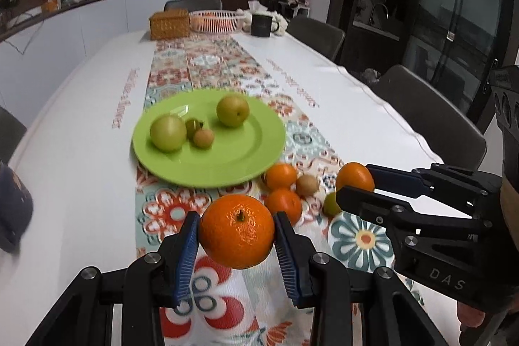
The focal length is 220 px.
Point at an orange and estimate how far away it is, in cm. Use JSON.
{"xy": [237, 230], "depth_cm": 9.4}
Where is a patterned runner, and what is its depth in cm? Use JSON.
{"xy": [224, 318], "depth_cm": 15.7}
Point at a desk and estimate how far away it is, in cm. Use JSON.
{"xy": [70, 168], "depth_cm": 26.1}
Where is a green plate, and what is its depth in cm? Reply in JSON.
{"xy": [239, 164], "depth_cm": 27.0}
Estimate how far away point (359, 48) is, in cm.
174.2
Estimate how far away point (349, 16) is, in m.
1.45
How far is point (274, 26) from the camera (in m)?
0.81
